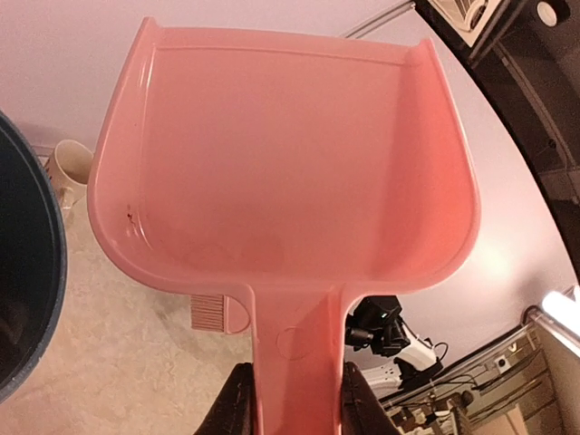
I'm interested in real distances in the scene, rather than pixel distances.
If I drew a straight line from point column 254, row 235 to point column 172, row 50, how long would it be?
9.8 cm.
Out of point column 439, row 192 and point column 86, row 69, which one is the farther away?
Point column 86, row 69.
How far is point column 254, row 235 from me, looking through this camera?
12.7 cm.
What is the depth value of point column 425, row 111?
13.9 cm.
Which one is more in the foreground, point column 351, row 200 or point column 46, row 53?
Point column 351, row 200.
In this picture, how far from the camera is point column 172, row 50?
13.4 cm.
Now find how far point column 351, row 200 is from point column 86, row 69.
55.2 cm.
